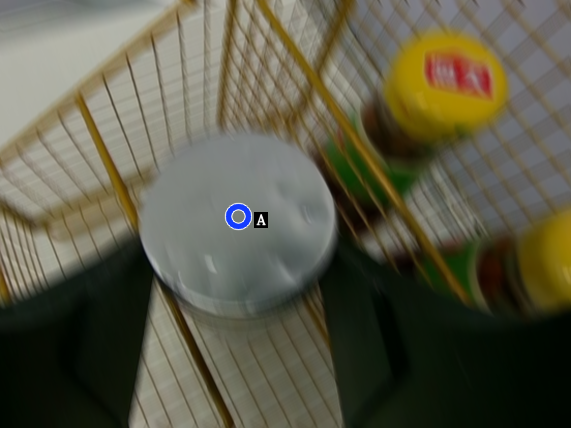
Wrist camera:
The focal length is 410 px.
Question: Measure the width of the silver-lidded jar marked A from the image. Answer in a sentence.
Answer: From the image, the width of the silver-lidded jar marked A is estimated at 5.5 cm.

